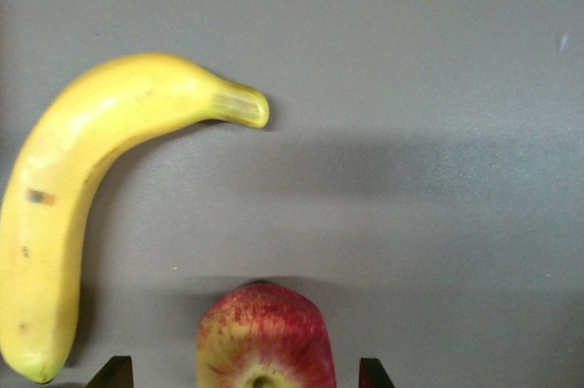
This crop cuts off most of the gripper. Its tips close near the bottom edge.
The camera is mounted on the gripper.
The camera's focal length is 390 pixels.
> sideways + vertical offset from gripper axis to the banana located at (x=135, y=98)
Go 5 cm to the left and 12 cm up.
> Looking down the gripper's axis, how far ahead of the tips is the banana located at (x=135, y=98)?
1 cm forward.
